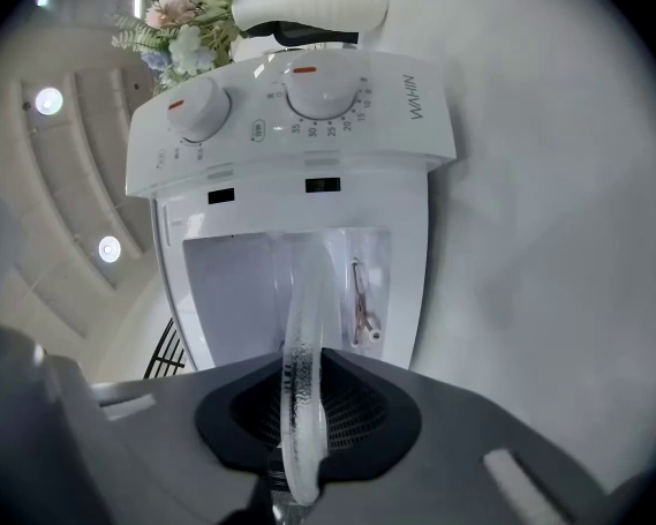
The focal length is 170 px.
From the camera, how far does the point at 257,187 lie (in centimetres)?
11.6

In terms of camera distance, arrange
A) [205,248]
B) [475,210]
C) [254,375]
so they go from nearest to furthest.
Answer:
1. [254,375]
2. [475,210]
3. [205,248]

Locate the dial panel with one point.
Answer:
[293,105]

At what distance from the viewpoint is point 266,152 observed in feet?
0.286

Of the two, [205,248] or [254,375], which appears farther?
[205,248]

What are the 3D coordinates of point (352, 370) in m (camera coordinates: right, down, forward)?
(0.013, 0.054, 0.078)

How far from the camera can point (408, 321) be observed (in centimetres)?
14.8

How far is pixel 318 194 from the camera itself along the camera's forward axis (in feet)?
0.390

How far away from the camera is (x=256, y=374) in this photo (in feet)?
0.231

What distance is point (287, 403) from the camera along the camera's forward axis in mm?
79

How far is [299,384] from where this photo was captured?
88 mm

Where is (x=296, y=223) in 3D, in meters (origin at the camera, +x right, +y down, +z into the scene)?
(-0.022, -0.028, 0.123)

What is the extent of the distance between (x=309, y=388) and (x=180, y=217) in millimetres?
164

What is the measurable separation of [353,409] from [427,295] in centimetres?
12.8

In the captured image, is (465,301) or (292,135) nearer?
(292,135)

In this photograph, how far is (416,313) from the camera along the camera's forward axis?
147mm

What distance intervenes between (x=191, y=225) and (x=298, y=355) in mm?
131

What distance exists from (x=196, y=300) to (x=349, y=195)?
0.162m
